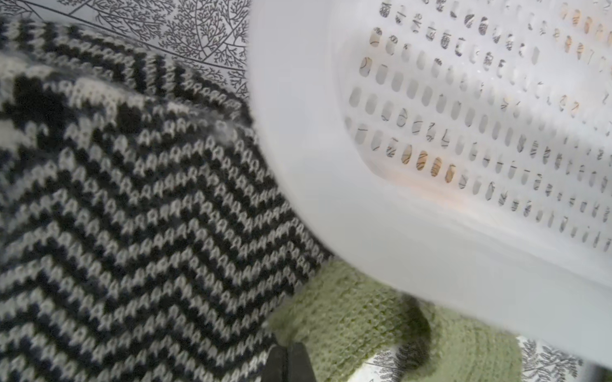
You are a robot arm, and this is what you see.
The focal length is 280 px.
The spot at (44, 210) is at a depth of 7.6 centimeters.
The depth of the spot at (78, 150) is 7.8 centimeters.
Along the camera's viewing axis, the spot at (206, 325) is 9.5 centimeters out.
From the viewpoint of this photo, the spot at (175, 286) is 9.0 centimeters away.
From the viewpoint of this photo, the spot at (467, 115) is 16.8 centimeters away.
Depth-wise, of the spot at (16, 297) and the spot at (543, 18), the nearer is the spot at (16, 297).
Straight-line distance, the spot at (16, 297) to the spot at (44, 210): 2.5 centimeters.
In the real scene, the spot at (543, 18) and the spot at (206, 325) are separated by 24.3 centimeters, point to point.
